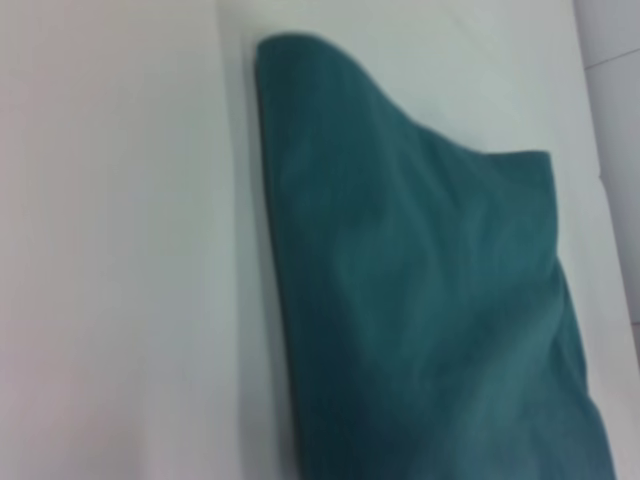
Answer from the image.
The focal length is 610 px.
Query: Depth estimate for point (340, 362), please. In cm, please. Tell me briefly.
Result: Point (340, 362) lies at roughly 22.6 centimeters from the camera.
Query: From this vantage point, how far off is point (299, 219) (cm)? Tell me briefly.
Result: The range from the camera to point (299, 219) is 23.9 centimeters.
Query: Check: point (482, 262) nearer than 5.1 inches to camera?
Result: no
